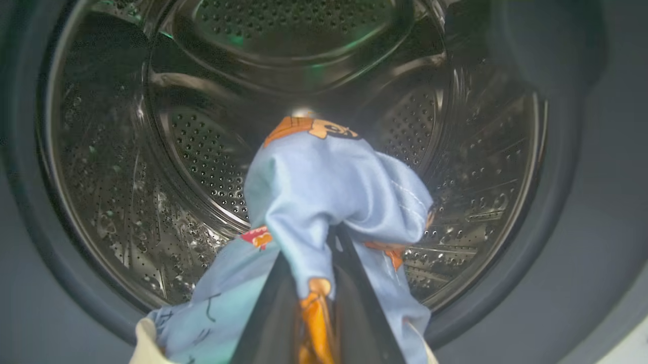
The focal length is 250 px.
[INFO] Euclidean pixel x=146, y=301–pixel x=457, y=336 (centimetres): 24.2
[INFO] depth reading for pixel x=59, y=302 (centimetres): 12.7
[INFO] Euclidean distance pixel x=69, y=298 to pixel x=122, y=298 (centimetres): 4.0
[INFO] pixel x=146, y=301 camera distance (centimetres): 19.1
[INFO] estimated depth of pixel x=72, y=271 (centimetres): 14.3
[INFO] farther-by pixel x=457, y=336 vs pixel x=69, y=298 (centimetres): 4.7
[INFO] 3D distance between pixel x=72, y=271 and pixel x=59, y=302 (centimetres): 2.0
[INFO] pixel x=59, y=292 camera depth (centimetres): 13.0
